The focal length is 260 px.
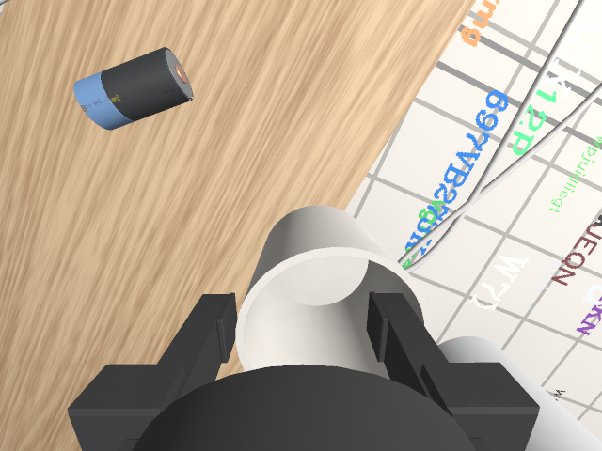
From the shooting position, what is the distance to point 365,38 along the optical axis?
147 millimetres

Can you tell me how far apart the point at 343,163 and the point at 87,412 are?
0.504 feet

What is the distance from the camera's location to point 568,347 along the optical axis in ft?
0.67

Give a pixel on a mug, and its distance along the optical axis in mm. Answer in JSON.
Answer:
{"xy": [319, 294], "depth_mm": 183}

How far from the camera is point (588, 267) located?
18.6 cm

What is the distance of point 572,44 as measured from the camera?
150 millimetres

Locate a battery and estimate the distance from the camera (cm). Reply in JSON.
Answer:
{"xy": [134, 89], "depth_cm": 12.8}

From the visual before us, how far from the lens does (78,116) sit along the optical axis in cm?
15.5

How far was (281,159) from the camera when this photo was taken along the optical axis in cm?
16.3

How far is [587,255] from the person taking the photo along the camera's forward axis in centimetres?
18.3

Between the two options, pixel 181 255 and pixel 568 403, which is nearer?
pixel 181 255

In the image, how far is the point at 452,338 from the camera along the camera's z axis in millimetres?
199

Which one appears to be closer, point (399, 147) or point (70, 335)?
point (399, 147)

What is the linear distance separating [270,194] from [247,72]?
72mm

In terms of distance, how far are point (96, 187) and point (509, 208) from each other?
0.893 feet

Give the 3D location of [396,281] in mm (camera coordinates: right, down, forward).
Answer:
(45, 27, 122)

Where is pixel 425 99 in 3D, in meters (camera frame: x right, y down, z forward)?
(0.075, -0.077, 0.156)

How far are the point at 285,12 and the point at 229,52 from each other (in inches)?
1.49

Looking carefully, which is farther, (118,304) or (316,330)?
(118,304)
